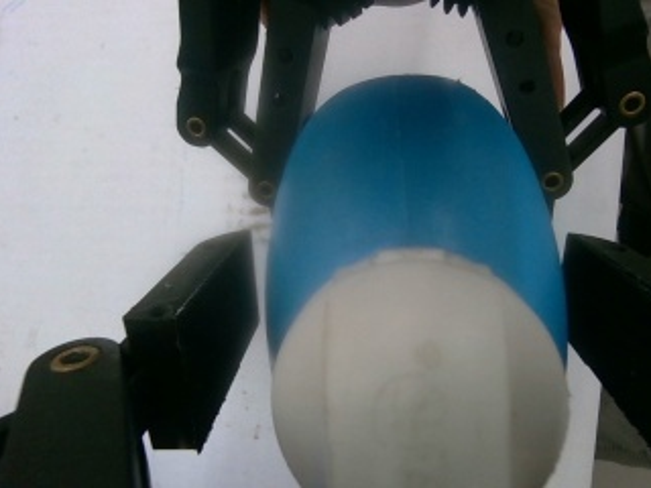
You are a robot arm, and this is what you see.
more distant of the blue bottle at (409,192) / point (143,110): point (143,110)
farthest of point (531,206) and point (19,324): point (19,324)
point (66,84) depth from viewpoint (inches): 14.1
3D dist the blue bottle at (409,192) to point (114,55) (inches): 14.3
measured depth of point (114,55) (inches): 13.8
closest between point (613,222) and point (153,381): point (153,381)
